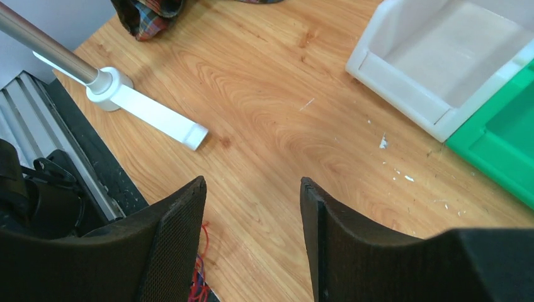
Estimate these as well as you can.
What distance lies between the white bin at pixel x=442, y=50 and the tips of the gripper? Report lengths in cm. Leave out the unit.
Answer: 28
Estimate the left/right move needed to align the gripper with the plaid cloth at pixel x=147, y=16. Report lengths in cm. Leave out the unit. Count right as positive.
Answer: -16
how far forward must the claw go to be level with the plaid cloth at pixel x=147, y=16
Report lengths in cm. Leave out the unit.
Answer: 30
